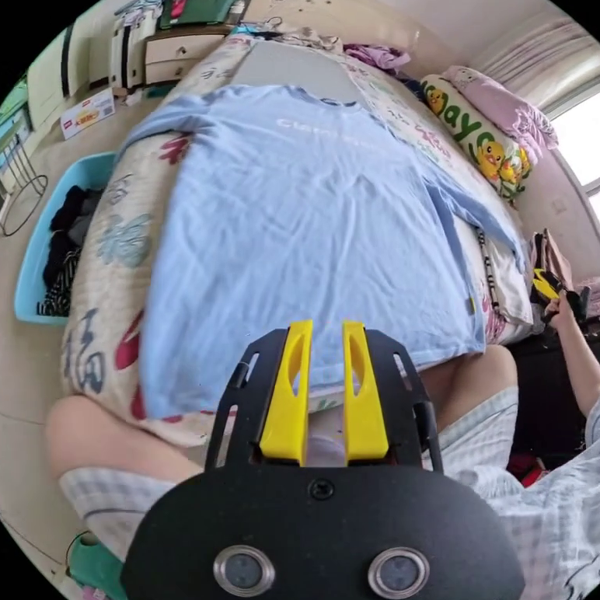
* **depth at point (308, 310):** 288 millimeters
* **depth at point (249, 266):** 282 millimeters
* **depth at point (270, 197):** 331 millimeters
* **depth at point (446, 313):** 385 millimeters
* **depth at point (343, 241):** 346 millimeters
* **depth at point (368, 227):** 377 millimeters
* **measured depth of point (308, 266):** 310 millimeters
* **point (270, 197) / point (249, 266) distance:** 131 millimeters
